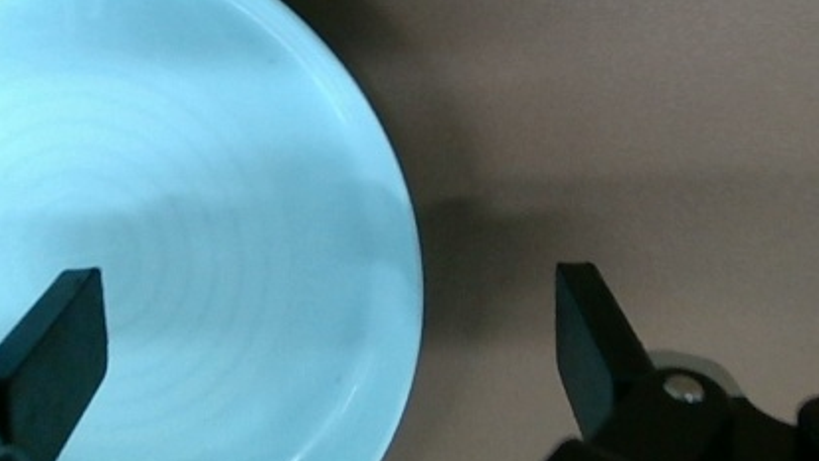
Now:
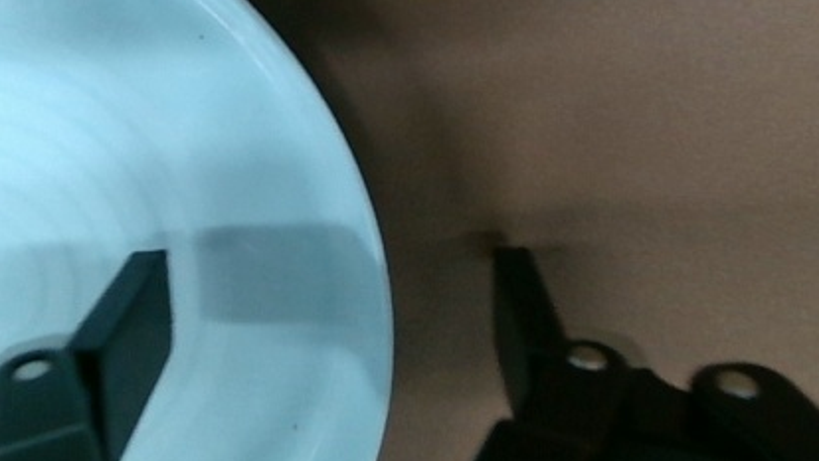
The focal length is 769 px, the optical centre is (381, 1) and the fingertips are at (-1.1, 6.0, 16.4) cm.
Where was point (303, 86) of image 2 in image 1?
[354, 98]
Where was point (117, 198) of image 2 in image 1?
[196, 185]
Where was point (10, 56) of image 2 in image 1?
[116, 73]
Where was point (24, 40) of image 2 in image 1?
[127, 60]
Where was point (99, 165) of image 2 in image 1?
[183, 158]
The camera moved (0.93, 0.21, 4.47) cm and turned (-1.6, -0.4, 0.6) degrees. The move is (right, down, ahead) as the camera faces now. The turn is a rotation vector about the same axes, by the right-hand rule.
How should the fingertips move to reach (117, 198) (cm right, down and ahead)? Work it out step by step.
In image 1: (196, 185)
Lens distortion: small
Without the rotation = (196, 185) rotated by (1.6, 0.4, -0.6) degrees = (205, 164)
Parallax in x = 205 - 117 = 88 px
Pixels from centre = 205 - 381 = -176 px
Depth = (focal length * move right - pixels from centre * move ahead) / parallax = (769 * 0.93 - (-176) * 4.47) / 88 = (715.17 - (-786.72)) / 88 = 1501.89 / 88 = 17.1 cm
Right of the camera = (x - centre x) * depth / focal length = (117 - 381) * 17.1 / 769 = -5.9 cm
Down from the camera = (y - centre y) * depth / focal length = (198 - 1) * 17.1 / 769 = 4.4 cm
Offset = (right, down, depth) - fingertips = (-5.9, 4.4, 17.1) - (-1.1, 6.0, 16.4) = (-4.8, -1.6, 0.7) cm
Would closing now pinch that exact spot? maybe
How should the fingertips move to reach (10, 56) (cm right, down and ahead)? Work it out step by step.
In image 1: (116, 73)
Lens distortion: small
Without the rotation = (116, 73) rotated by (1.6, 0.4, -0.6) degrees = (123, 54)
Parallax in x = 123 - 10 = 113 px
Pixels from centre = 123 - 381 = -258 px
Depth = (focal length * move right - pixels from centre * move ahead) / parallax = (769 * 0.93 - (-258) * 4.47) / 113 = (715.17 - (-1153.26)) / 113 = 1868.43 / 113 = 16.5 cm
Right of the camera = (x - centre x) * depth / focal length = (10 - 381) * 16.5 / 769 = -8.0 cm
Down from the camera = (y - centre y) * depth / focal length = (56 - 1) * 16.5 / 769 = 1.2 cm
Offset = (right, down, depth) - fingertips = (-8.0, 1.2, 16.5) - (-1.1, 6.0, 16.4) = (-6.9, -4.8, 0.1) cm
Would closing now pinch that exact spot? no
